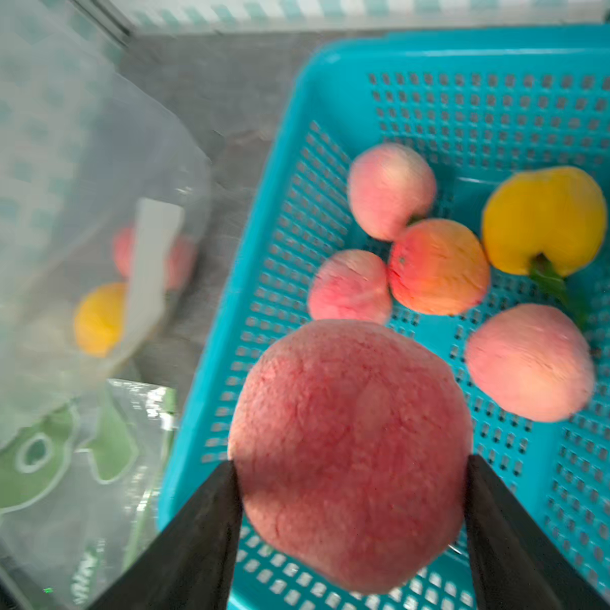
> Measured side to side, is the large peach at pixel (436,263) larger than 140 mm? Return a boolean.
False
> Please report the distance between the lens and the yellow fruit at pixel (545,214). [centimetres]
21.6 cm.
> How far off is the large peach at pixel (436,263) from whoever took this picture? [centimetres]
23.4 cm.
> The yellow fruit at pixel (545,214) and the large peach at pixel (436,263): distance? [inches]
2.8 in.
